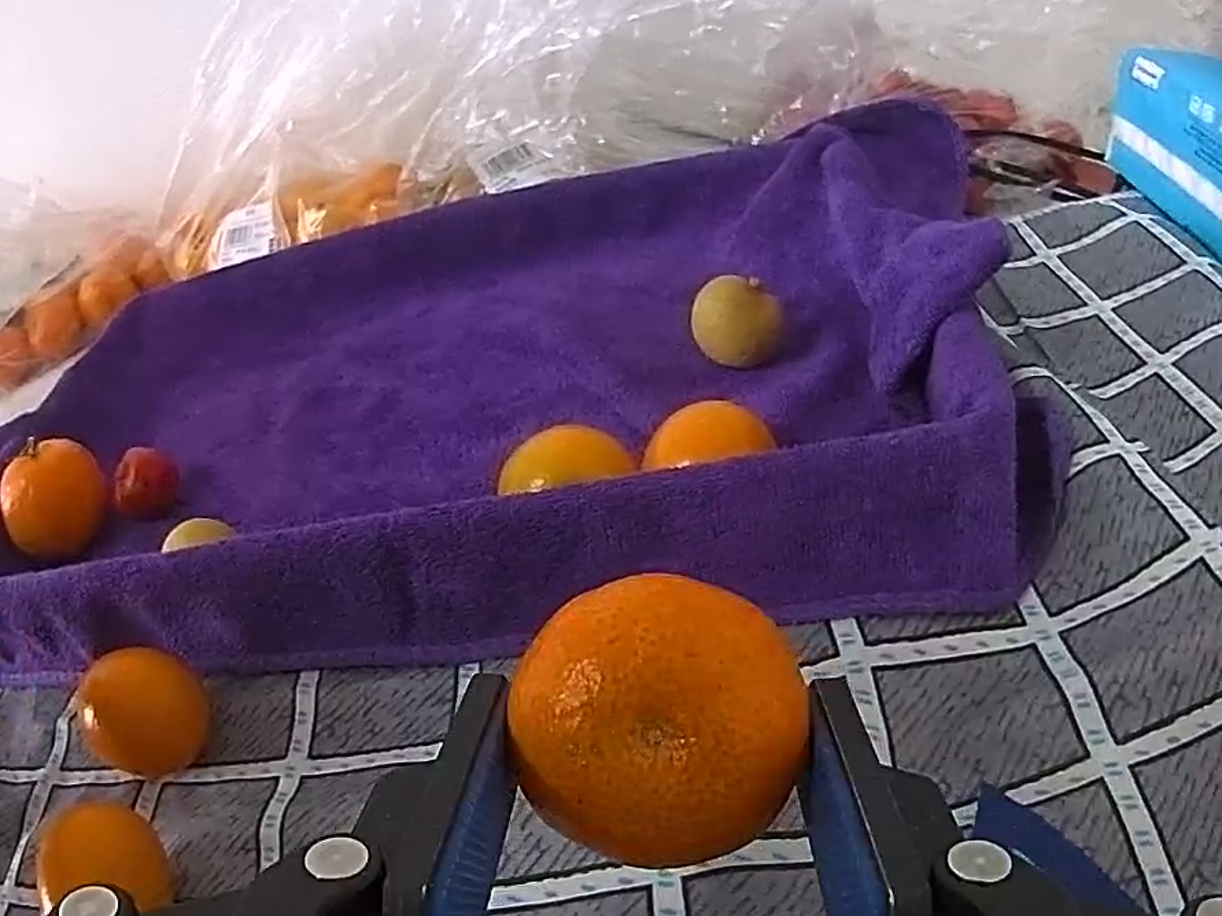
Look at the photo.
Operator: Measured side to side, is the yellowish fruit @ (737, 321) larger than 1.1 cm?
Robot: yes
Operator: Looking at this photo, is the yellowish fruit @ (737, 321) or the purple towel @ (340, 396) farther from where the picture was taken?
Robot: the purple towel
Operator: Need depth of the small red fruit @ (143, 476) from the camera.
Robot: 24.4 cm
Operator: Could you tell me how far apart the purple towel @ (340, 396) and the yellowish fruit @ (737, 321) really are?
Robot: 14.6 cm
